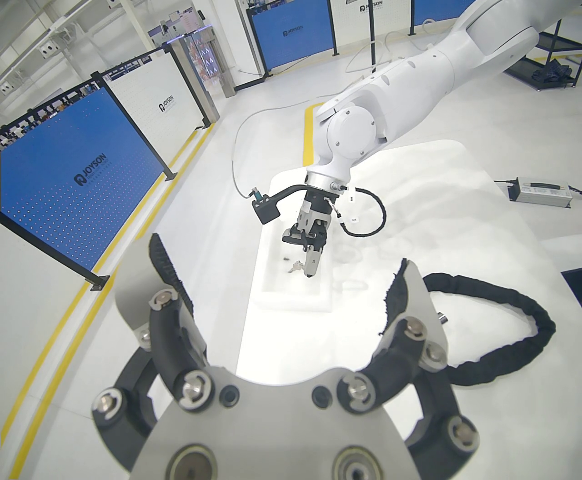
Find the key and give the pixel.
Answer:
(296,268)

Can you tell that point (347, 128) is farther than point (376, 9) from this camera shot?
No

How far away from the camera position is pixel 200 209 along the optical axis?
80.65 inches

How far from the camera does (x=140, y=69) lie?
7.747 ft

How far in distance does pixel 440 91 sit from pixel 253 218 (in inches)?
57.68

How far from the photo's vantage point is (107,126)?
1.971m

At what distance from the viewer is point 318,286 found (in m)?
0.462

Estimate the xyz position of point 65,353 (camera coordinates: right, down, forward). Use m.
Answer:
(-1.416, 0.731, 1.332)

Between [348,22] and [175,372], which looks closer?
[175,372]

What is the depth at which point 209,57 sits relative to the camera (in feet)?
13.005

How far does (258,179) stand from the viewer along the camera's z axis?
2068mm

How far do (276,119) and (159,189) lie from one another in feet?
5.811

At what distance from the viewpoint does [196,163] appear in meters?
2.790

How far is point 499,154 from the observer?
4.504 feet

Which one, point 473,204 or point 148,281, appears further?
point 473,204

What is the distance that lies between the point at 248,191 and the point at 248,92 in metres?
3.508

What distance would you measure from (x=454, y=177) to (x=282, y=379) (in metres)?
0.638

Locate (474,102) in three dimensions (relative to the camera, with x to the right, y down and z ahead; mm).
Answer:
(1787, -1292, 1824)
